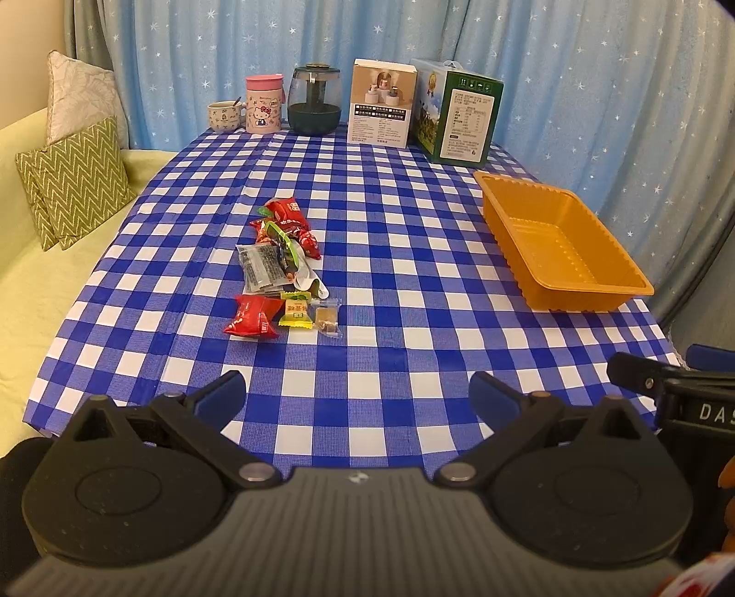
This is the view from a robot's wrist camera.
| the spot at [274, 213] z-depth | 44.9 cm |
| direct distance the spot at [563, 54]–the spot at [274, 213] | 91.1 cm |
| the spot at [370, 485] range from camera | 5.7 cm |
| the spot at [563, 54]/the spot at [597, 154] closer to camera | the spot at [563, 54] |
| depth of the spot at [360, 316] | 34.5 cm |
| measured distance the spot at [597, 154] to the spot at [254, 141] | 101.6 cm |
